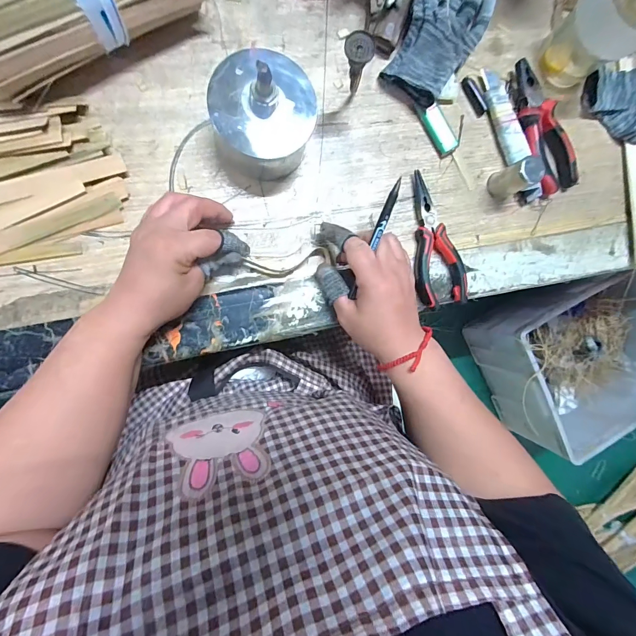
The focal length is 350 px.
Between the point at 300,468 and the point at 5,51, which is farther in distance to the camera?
the point at 5,51

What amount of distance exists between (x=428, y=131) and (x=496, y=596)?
0.422 metres

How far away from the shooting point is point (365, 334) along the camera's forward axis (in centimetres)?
34.6

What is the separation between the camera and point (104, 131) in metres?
0.346

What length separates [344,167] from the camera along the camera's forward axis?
39.0cm

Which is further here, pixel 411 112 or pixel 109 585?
pixel 411 112

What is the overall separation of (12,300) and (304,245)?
0.290m

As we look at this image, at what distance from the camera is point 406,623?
0.141m

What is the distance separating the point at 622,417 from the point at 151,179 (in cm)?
124.0

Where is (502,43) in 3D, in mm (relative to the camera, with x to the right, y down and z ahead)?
(222, -330, 416)

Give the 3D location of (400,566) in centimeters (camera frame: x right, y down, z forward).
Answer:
(3.8, 11.4, 15.9)

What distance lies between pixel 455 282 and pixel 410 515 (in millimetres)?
294

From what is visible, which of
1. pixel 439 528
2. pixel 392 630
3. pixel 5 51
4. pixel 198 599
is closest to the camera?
pixel 392 630

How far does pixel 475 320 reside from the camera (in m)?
1.060

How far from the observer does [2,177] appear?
0.314 m

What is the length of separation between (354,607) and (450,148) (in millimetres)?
430

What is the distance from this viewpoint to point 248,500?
193mm

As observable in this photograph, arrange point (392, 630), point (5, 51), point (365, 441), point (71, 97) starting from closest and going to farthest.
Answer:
1. point (392, 630)
2. point (365, 441)
3. point (5, 51)
4. point (71, 97)

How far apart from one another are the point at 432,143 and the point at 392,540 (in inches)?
15.84

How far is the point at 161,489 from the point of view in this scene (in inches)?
7.83

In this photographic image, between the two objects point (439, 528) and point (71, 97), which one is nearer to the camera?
point (439, 528)

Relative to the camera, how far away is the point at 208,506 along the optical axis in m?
0.191

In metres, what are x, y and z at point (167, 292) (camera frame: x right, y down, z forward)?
(-0.131, -0.023, 0.301)
